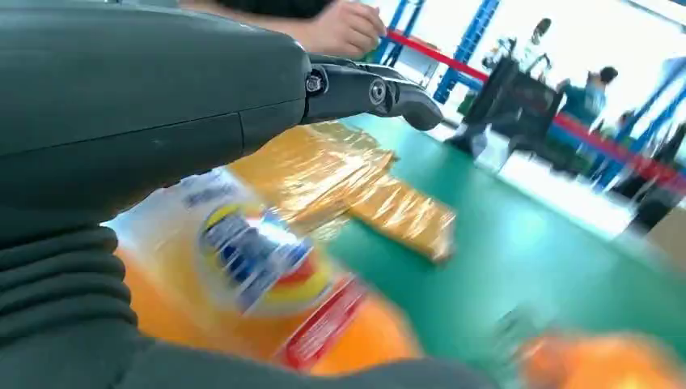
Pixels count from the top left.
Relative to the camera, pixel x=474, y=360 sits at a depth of 265 millimeters.
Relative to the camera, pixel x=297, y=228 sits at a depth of 318 millimeters.
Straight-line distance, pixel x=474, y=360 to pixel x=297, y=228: 181 millimeters.
